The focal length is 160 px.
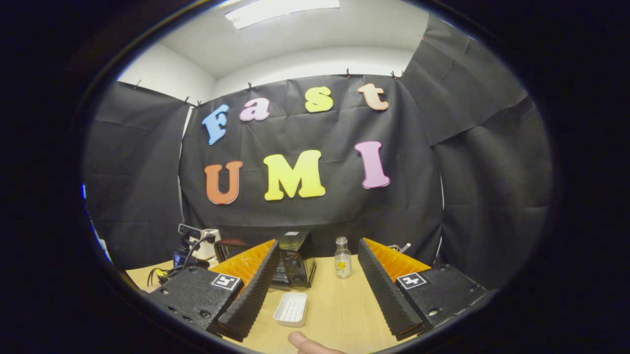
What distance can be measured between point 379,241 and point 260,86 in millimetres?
1493

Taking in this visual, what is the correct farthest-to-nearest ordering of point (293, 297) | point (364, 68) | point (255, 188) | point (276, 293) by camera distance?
point (364, 68), point (255, 188), point (276, 293), point (293, 297)

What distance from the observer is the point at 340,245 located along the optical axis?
509 millimetres

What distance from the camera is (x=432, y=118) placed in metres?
0.699

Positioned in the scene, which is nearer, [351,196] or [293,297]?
[293,297]

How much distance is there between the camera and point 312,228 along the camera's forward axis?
2.712ft

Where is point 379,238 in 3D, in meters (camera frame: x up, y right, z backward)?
(-0.380, 0.357, -0.792)

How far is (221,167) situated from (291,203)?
547mm

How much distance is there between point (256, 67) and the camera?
1.418m

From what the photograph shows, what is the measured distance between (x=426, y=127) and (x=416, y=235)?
0.774 metres

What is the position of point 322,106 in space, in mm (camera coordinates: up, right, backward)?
(538, 41, -932)

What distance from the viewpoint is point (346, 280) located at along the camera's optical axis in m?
0.456

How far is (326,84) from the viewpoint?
3.157ft

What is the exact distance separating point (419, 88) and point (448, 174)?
0.675 metres

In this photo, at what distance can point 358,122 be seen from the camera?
89.0 centimetres

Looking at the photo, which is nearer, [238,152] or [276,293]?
[276,293]

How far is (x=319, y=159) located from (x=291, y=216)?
39.8 centimetres

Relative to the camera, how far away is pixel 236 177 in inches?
35.60

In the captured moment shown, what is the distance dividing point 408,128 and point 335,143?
499 millimetres

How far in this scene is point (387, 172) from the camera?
2.751 feet

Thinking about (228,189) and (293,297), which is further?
(228,189)

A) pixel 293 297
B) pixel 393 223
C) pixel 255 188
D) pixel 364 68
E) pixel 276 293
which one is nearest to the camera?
pixel 293 297

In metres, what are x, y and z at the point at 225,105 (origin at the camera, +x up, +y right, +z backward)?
(0.653, -0.709, -0.954)
